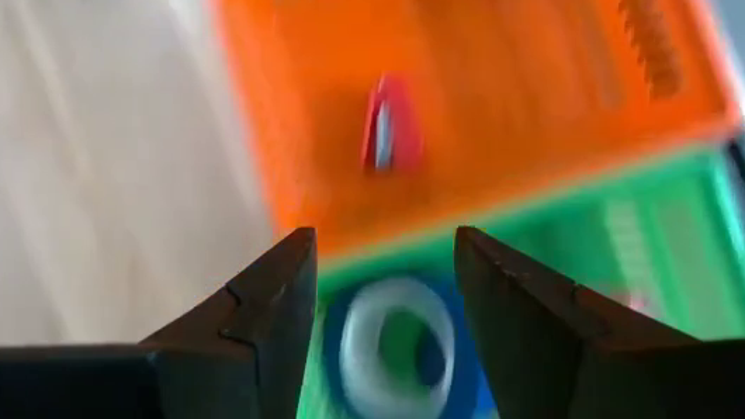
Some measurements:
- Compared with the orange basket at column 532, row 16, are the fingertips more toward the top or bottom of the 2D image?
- Bottom.
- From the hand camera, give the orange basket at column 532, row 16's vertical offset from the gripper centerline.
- 4.8cm up.
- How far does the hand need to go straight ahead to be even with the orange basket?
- 11.6cm.
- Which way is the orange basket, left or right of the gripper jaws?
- Right.
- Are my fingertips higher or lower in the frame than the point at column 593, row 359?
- Higher.
